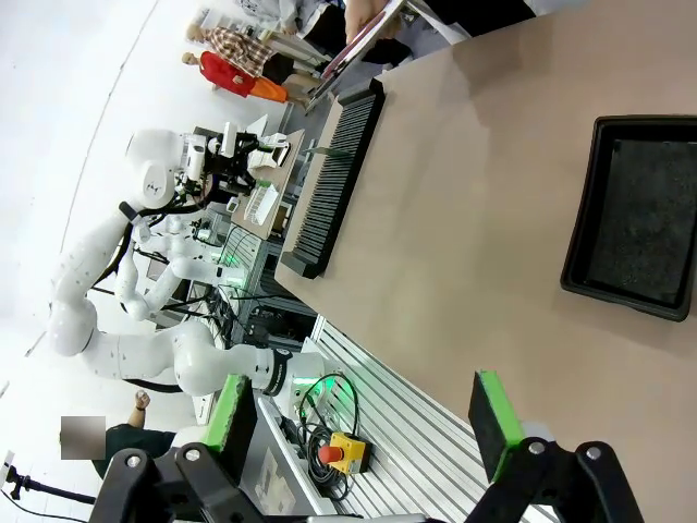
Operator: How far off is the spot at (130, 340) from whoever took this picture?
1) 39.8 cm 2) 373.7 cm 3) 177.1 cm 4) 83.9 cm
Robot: 4
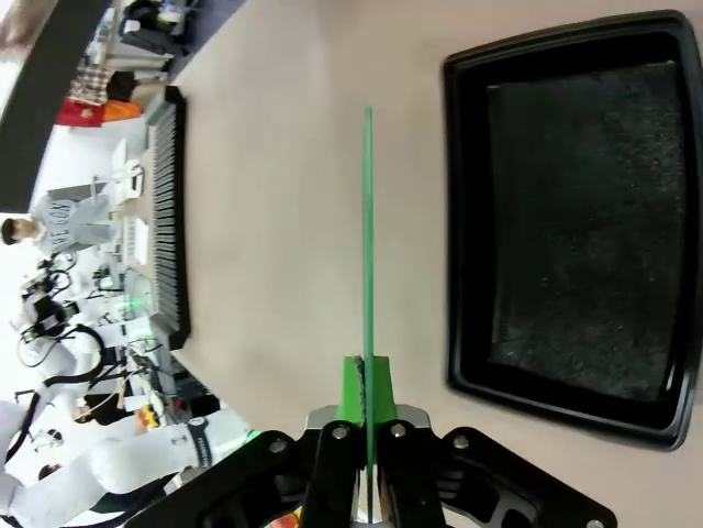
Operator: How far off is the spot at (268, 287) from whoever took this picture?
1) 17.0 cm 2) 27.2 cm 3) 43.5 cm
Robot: 3
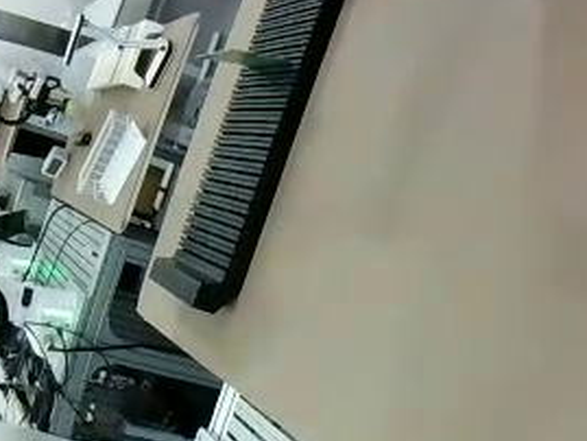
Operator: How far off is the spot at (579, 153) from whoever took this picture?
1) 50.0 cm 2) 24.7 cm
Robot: 1
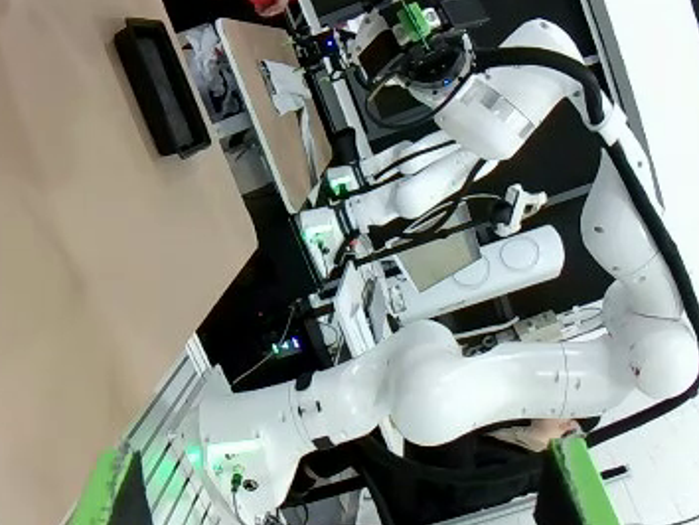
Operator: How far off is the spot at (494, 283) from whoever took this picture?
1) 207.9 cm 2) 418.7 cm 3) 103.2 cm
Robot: 2
